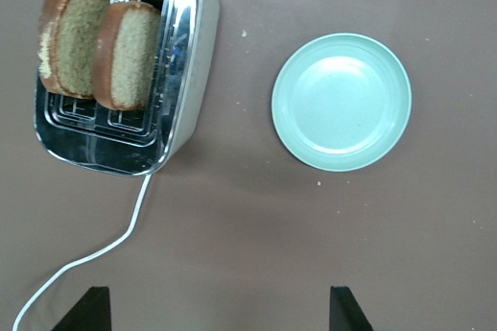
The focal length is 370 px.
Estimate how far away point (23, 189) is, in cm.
60.5
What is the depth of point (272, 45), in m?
0.54
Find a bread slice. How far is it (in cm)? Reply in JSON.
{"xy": [74, 11], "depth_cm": 33.7}
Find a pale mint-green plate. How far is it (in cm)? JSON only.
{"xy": [343, 96], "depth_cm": 54.8}
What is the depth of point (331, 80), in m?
0.54
